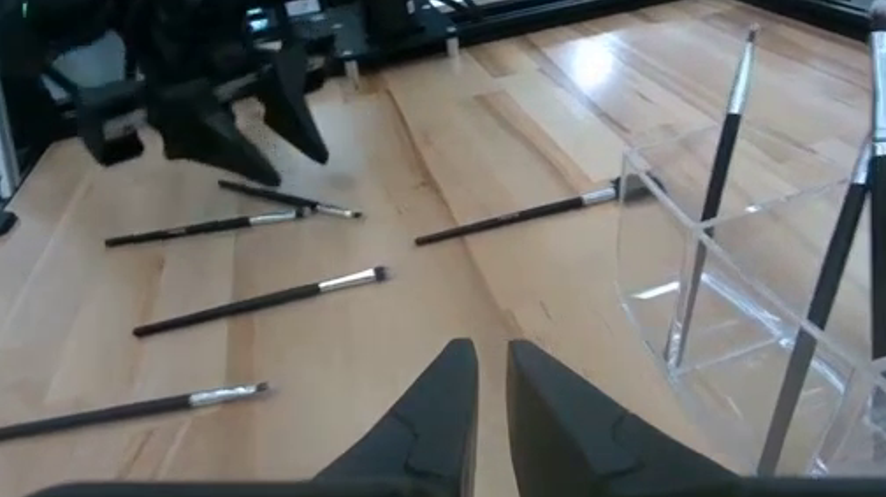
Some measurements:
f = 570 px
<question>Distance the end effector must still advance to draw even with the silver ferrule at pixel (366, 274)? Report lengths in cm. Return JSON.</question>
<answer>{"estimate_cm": 20.2}</answer>
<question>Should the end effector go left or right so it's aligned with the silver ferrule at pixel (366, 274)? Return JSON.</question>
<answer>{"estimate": "left"}</answer>
